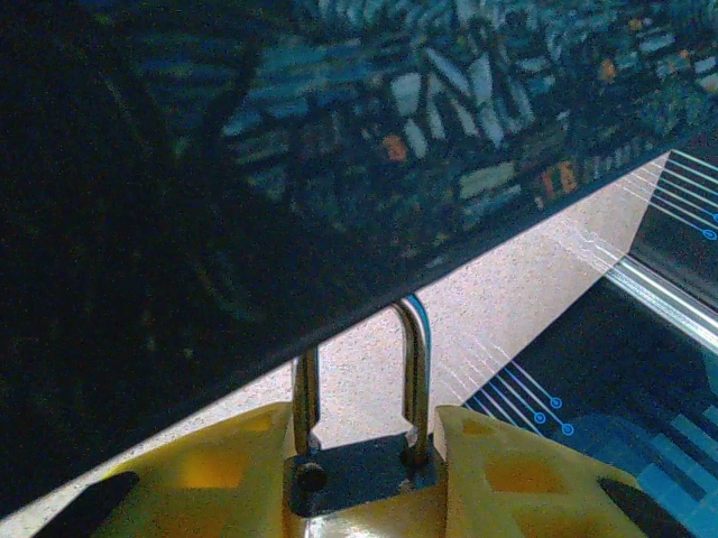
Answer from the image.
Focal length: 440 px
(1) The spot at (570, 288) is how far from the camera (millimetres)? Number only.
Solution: 669
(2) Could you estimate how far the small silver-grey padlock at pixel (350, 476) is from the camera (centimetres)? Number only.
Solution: 8.5
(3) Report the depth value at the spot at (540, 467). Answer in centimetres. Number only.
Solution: 6.9
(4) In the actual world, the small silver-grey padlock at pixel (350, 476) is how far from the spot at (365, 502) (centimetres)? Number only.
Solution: 0.6
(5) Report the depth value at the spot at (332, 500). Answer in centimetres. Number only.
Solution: 8.1
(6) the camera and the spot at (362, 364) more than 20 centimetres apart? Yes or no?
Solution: yes
